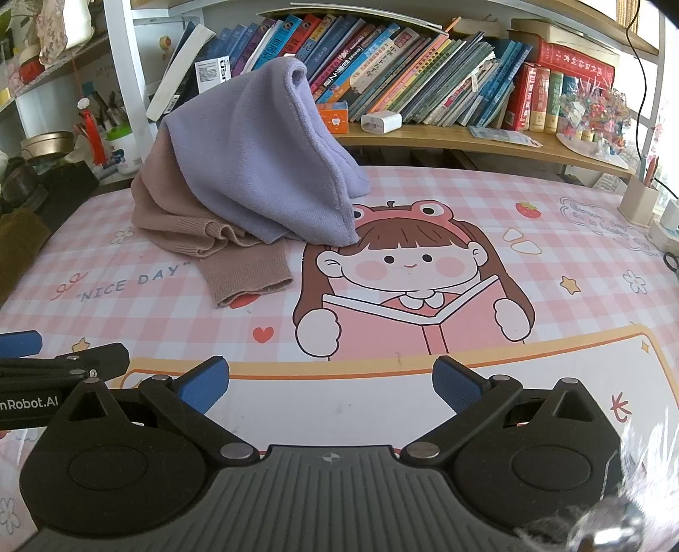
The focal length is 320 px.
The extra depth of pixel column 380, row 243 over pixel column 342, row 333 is 7 cm.
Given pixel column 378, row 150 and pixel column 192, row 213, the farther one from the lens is pixel column 378, row 150.
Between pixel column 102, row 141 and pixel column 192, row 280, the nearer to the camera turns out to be pixel column 192, row 280.
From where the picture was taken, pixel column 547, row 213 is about 34 cm away.
